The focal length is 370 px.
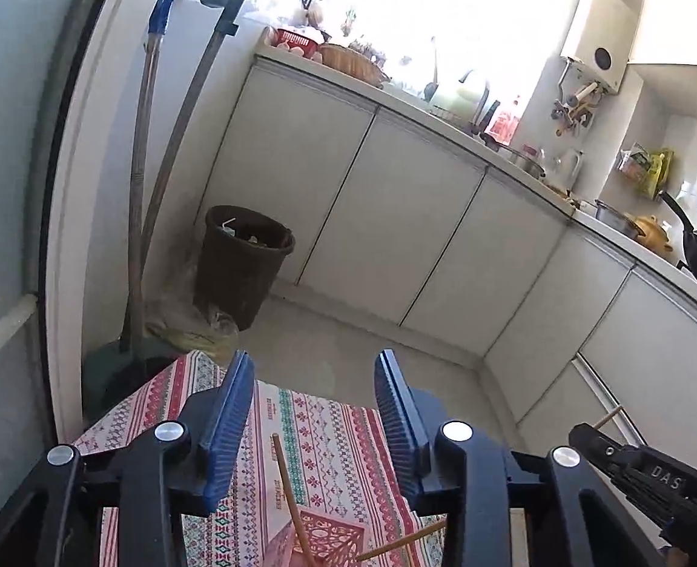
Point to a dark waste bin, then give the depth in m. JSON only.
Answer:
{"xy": [243, 262], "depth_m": 0.920}

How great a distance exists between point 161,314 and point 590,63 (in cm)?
204.7

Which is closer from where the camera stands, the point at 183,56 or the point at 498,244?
the point at 183,56

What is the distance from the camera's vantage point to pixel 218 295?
3.167 ft

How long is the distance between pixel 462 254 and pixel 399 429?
3.999 ft

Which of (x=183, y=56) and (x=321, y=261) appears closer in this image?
(x=183, y=56)

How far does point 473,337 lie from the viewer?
140.1 cm

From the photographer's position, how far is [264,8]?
2.580 ft

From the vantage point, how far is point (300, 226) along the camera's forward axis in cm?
118.0

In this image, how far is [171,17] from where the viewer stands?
0.407 meters

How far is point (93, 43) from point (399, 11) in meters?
1.698

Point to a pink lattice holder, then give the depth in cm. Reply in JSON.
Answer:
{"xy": [321, 553], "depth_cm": 32.8}

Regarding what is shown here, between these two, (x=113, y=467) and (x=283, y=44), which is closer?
(x=113, y=467)

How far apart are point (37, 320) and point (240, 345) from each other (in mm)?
777

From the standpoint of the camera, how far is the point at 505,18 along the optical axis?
136.1 centimetres

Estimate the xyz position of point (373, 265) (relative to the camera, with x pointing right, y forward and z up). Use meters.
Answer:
(0.083, 1.249, 0.062)

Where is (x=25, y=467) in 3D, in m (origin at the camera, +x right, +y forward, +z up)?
(-0.353, 0.259, -0.214)

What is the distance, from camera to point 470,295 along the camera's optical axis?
131.3cm

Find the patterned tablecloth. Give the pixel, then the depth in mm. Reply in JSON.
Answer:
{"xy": [318, 456], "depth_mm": 476}

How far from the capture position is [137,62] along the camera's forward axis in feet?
1.251
